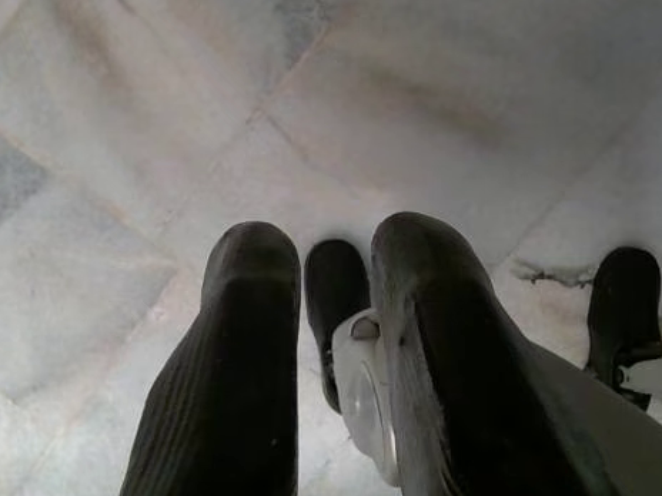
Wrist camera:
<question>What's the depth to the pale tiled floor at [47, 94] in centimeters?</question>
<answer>62.1</answer>
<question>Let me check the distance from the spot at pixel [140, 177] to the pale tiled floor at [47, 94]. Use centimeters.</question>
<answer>13.8</answer>
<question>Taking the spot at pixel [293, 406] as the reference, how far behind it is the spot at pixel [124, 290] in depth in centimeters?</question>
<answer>57.7</answer>
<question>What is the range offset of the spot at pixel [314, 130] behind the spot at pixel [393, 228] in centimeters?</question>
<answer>54.9</answer>
